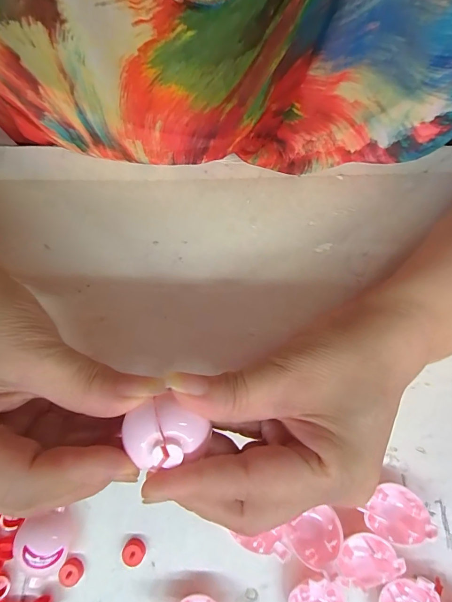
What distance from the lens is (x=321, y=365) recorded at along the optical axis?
136 millimetres

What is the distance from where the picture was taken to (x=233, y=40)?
0.170 metres

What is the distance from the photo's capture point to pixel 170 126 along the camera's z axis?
0.201 metres

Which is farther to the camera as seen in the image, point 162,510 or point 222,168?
point 222,168

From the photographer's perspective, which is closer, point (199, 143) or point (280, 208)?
point (199, 143)

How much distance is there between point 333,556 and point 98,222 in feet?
0.773

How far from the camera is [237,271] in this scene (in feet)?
0.723

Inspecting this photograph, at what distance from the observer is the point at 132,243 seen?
0.224m

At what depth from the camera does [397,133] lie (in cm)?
19.0

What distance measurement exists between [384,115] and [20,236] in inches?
9.07

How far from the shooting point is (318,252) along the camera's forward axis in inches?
8.68

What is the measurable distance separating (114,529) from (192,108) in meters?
0.244

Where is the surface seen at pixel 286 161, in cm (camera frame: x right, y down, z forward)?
(3.8, -8.6, 21.1)

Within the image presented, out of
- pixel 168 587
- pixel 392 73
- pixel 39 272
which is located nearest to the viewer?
pixel 392 73

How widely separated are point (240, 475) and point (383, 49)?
0.191 meters

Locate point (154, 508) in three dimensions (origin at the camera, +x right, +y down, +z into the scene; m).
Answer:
(-0.041, 0.120, 0.197)

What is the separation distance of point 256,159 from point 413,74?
8.9cm

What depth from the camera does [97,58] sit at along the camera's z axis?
16.5 cm

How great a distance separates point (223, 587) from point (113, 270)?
0.196 meters

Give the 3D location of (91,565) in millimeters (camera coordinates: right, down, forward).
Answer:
(-76, 149, 192)

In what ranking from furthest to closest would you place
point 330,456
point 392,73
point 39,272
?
point 39,272
point 392,73
point 330,456

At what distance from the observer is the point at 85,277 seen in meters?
0.222
